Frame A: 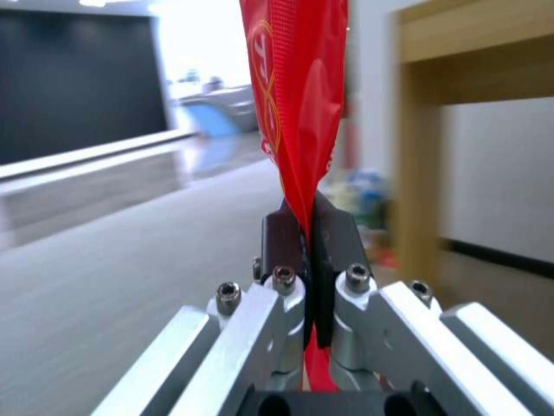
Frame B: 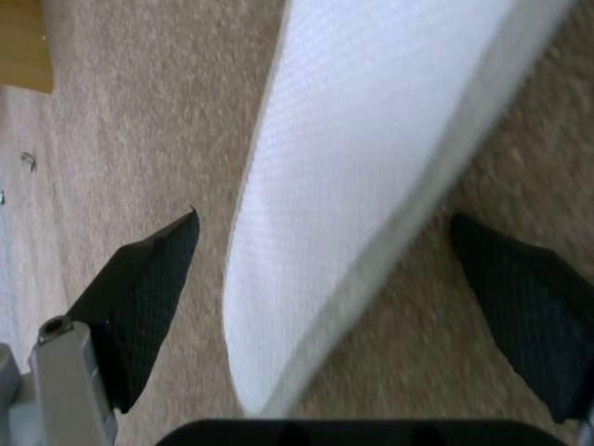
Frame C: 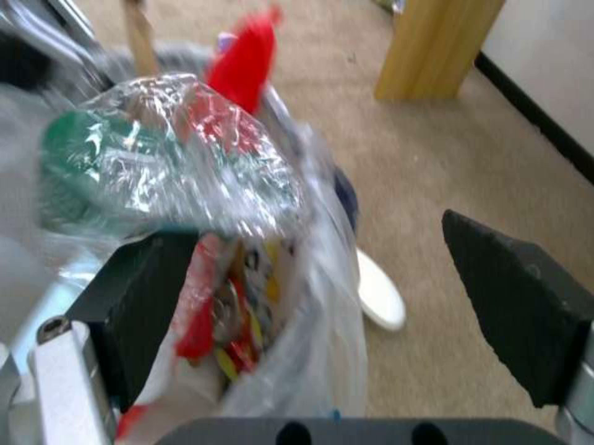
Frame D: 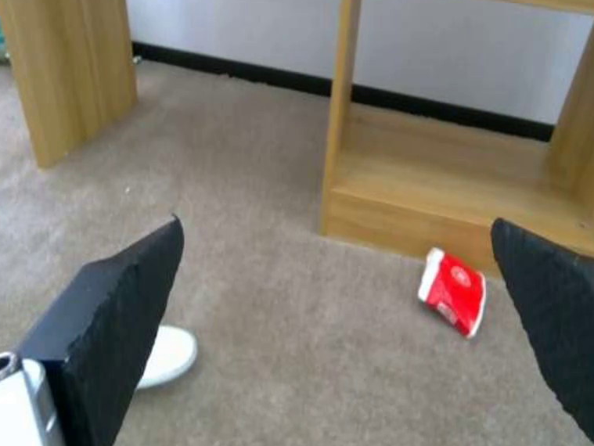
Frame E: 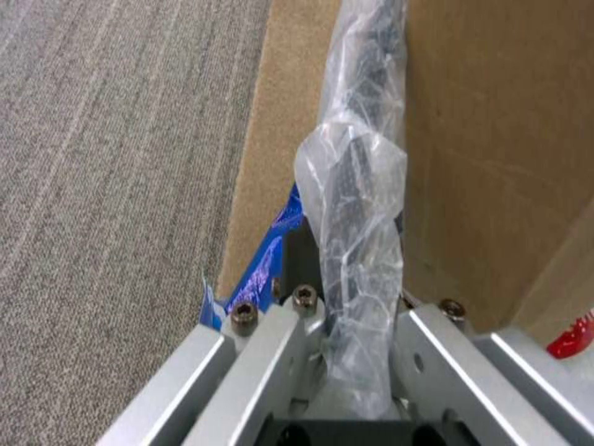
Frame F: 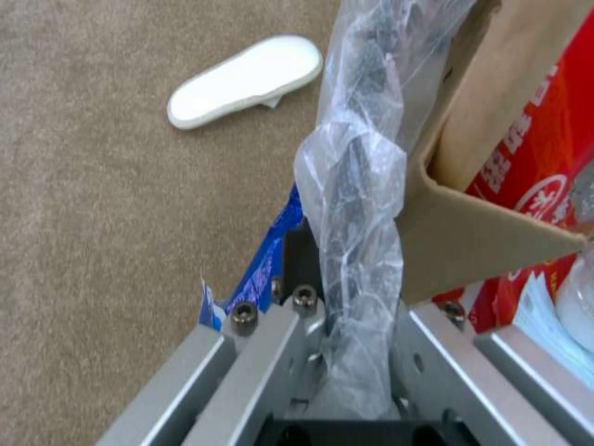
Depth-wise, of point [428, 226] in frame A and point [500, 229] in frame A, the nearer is point [428, 226] in frame A.
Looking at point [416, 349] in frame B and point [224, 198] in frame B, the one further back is point [224, 198] in frame B.
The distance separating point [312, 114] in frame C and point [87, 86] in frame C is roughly twenty-seven inches.
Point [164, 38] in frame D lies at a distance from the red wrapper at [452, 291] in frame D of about forty-nine inches.
